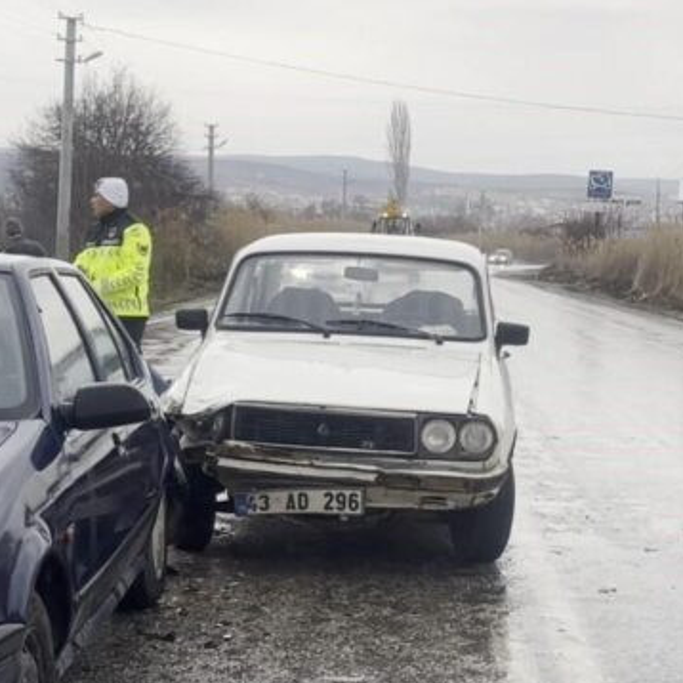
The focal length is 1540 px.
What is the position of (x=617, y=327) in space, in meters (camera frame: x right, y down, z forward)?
(5.16, -0.27, 28.71)

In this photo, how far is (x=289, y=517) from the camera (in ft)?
23.4

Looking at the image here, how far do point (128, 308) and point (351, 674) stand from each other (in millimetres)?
5230

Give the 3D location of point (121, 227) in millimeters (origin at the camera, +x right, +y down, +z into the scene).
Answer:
(-1486, -765, 10392)

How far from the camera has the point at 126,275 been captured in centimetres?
1033

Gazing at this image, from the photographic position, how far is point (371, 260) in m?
8.98

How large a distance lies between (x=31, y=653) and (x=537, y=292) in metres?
42.8

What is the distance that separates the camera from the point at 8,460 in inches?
169

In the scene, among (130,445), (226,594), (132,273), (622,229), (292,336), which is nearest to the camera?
(130,445)

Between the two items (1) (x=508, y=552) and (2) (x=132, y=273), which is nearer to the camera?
(1) (x=508, y=552)

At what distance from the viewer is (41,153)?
67504 millimetres

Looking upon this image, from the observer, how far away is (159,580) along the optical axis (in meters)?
6.56

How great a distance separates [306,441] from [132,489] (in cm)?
151

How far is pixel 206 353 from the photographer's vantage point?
8.03m

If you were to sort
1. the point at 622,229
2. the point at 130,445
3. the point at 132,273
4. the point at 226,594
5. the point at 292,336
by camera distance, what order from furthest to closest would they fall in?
the point at 622,229 → the point at 132,273 → the point at 292,336 → the point at 226,594 → the point at 130,445

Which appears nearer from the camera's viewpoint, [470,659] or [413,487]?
[470,659]

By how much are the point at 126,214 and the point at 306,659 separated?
17.7ft

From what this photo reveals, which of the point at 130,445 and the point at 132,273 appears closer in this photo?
the point at 130,445

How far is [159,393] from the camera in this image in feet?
24.5

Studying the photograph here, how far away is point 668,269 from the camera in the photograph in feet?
133

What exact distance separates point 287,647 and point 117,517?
976 millimetres

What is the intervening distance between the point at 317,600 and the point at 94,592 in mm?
1970

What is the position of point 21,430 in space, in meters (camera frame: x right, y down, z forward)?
(-0.97, 0.27, 4.65)
